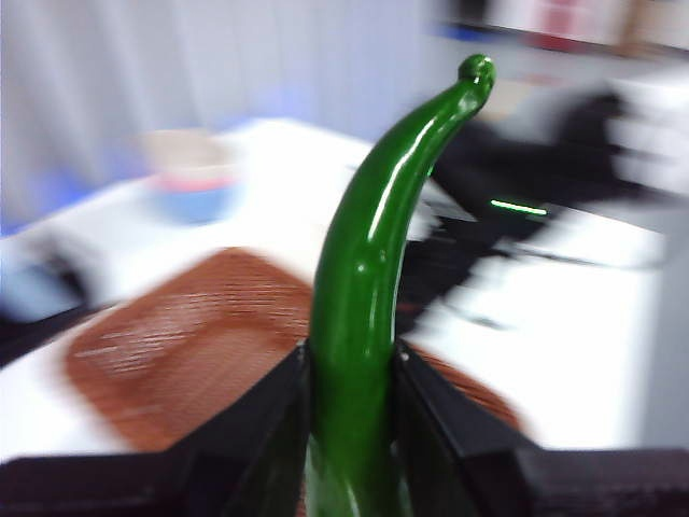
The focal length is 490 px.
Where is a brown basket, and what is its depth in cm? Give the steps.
Location: (183, 355)
Endpoints: (97, 408), (293, 278)
Size in pixels = √((293 − 97)² + (408 − 278)²) = 235 px
Real size ≈ 22.1 cm
Distance from the camera = focal length × real size ÷ size in pixels = 490 × 22.1 ÷ 235 = 46.1 cm
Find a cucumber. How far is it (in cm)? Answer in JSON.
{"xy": [371, 292], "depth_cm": 11.6}
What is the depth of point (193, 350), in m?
0.52
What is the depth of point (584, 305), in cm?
66.0
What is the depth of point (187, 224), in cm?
75.6
